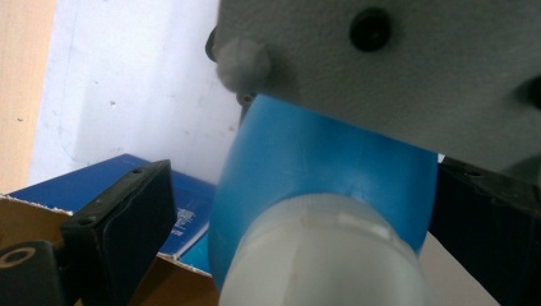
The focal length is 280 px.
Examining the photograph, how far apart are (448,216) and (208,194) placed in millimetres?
276

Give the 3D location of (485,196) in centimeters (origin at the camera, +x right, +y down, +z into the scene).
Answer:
(6.0, 1.2, 7.7)

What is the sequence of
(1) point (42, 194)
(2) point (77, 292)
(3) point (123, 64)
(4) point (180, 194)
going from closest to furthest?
(2) point (77, 292) < (1) point (42, 194) < (4) point (180, 194) < (3) point (123, 64)

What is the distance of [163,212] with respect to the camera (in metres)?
0.109

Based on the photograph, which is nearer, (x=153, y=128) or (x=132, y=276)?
(x=132, y=276)

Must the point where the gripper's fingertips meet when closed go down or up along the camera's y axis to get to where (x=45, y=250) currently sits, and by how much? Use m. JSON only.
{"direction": "down", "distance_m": 0.016}

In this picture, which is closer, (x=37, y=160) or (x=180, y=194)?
(x=180, y=194)

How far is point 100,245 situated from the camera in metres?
0.072

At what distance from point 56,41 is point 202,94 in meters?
0.190

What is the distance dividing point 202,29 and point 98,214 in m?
0.299

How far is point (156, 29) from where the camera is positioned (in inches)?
12.93

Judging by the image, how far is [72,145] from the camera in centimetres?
36.8

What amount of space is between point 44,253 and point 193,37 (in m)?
0.309

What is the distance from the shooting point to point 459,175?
0.291ft

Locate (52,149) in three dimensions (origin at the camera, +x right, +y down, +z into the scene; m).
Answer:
(-0.295, -0.005, 0.371)

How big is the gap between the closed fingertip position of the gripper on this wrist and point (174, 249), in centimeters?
15.4

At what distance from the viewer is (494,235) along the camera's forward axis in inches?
2.97

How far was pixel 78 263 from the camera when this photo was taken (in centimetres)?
7.3

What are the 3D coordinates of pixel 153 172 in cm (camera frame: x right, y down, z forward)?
(-4.4, 0.7, 10.3)

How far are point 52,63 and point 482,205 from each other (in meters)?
0.445

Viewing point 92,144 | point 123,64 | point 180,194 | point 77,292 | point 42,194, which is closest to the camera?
point 77,292

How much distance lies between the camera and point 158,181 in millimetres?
104

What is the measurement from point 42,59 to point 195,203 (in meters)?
0.287

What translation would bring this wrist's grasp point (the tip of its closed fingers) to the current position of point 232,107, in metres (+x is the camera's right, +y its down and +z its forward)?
(-0.057, -0.064, 0.230)

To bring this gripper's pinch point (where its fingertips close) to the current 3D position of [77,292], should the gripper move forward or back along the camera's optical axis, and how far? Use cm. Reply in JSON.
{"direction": "back", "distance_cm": 4.1}

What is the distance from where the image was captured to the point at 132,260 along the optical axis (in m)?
0.086

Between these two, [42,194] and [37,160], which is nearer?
[42,194]
